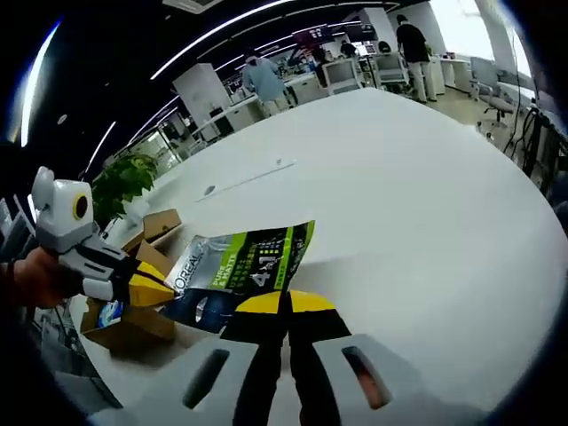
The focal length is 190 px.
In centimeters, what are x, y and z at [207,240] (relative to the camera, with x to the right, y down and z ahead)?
(-8.9, 3.5, 20.0)

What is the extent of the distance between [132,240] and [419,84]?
3450 millimetres

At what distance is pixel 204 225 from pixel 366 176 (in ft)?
1.055

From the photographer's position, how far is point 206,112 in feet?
15.080

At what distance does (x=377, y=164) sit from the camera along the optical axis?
0.286 m

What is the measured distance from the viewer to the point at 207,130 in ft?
13.341

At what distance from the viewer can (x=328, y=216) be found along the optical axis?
251 mm

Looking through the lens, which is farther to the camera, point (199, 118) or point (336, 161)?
point (199, 118)

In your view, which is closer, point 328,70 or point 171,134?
point 328,70

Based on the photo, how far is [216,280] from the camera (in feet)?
0.509

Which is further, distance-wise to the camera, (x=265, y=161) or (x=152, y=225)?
(x=265, y=161)

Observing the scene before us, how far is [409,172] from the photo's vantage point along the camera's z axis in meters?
0.242

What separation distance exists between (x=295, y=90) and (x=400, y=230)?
286.3cm

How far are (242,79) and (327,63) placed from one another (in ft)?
3.927

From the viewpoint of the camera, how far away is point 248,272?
151 mm

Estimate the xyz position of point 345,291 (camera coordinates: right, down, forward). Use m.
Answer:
(0.061, 0.082, 0.168)

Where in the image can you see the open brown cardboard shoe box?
(132, 324)

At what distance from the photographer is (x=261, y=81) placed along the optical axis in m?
2.073
